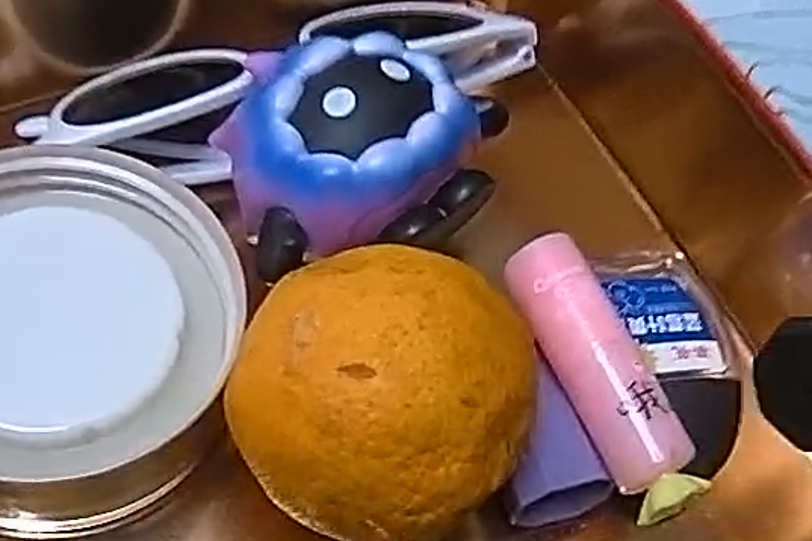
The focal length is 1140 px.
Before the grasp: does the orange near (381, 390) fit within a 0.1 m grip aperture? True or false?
True.
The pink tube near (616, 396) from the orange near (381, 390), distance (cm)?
Approximately 5.6 cm.
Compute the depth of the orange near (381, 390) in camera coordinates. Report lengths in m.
Approximately 0.178 m.
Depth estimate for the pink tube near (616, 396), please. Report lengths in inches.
Approximately 8.1 in.
